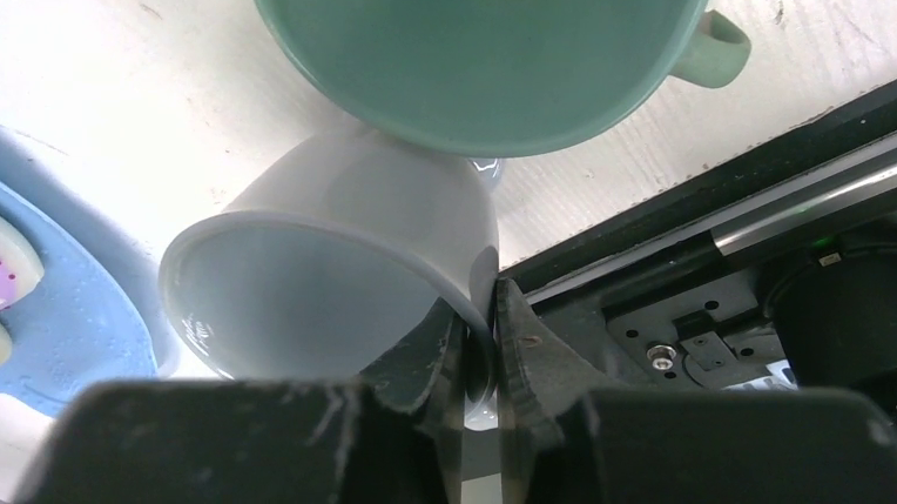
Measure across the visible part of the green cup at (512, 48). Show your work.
Actual size ≈ 10.7 cm
Edge pixels: (282, 48), (749, 48)
Size in pixels = 749 - 282 = 467 px
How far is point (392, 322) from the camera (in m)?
0.16
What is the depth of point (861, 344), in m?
0.18
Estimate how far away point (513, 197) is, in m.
0.21
